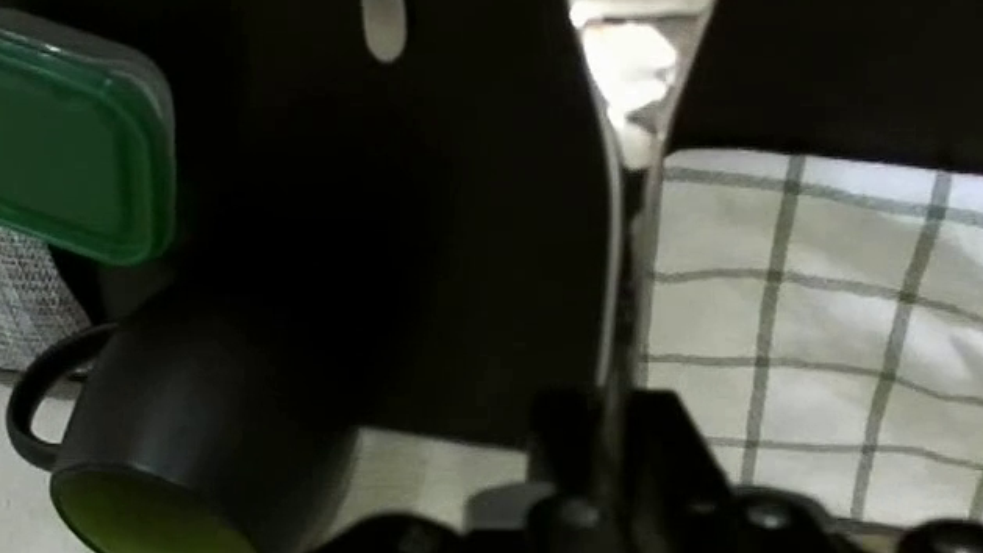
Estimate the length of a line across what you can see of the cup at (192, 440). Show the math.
Actual span ≈ 12.1 cm
Edge pixels: (65, 523), (335, 347)
Span in the image = √((335 − 65)² + (523 − 347)²) = 322 px
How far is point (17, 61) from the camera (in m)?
0.36
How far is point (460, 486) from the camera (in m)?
0.50
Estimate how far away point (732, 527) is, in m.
0.13
